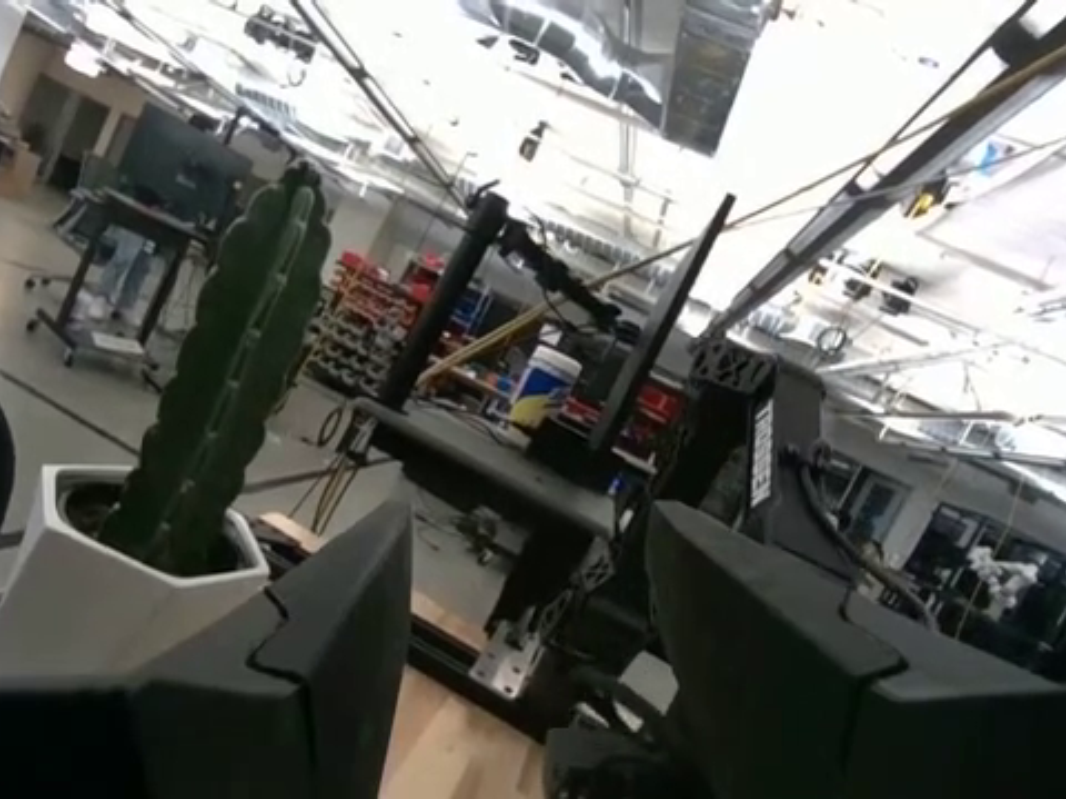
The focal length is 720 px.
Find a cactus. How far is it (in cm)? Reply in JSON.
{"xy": [256, 300], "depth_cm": 39.0}
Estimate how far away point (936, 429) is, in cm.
446.0
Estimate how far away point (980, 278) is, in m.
3.889
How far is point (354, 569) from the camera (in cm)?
8.0
